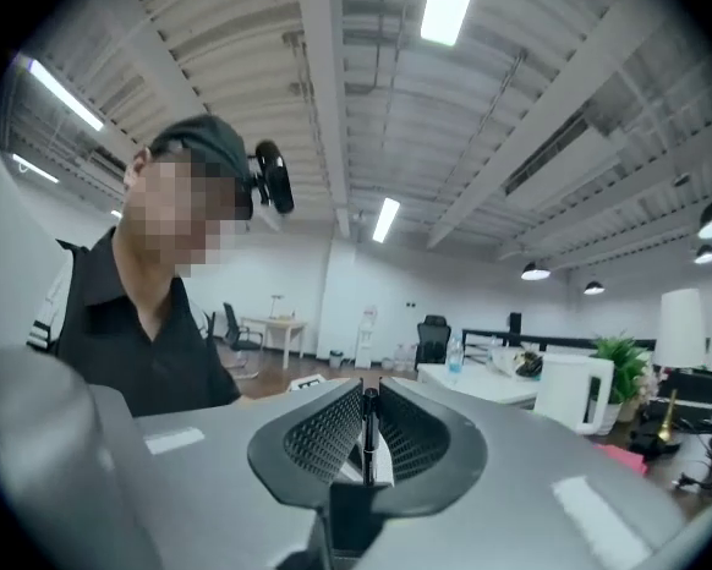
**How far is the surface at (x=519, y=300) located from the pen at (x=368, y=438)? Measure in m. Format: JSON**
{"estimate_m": 5.24}

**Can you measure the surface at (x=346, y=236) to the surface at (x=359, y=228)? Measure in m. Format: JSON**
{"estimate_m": 0.38}

